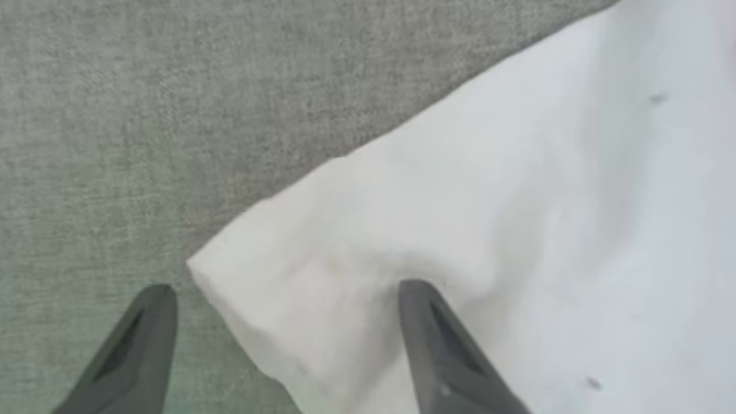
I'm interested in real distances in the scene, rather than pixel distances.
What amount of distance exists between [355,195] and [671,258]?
0.056m

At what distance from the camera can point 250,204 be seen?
11.2 cm

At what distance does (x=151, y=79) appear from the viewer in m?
0.111

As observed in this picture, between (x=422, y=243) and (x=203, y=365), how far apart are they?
0.052m

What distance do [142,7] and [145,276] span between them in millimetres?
56

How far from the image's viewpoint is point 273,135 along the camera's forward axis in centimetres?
11.2

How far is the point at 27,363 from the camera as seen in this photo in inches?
4.38

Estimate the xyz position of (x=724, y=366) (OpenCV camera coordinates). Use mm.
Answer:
(63, 29, 106)

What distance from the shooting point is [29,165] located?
4.35 inches

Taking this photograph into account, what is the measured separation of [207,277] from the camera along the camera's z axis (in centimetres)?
10.8

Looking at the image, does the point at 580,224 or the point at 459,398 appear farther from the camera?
the point at 580,224

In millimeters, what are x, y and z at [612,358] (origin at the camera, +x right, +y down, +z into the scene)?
(43, 27, 104)

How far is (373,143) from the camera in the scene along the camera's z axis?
4.19 inches

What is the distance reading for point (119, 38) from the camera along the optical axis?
0.111m

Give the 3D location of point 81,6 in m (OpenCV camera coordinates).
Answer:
(-0.060, -0.042, 0.110)

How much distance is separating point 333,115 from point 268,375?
5.5 centimetres

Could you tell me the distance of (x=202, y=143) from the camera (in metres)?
0.112

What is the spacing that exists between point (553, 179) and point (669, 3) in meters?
0.037

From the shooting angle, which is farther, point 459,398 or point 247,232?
point 247,232

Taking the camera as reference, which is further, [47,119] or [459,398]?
[47,119]
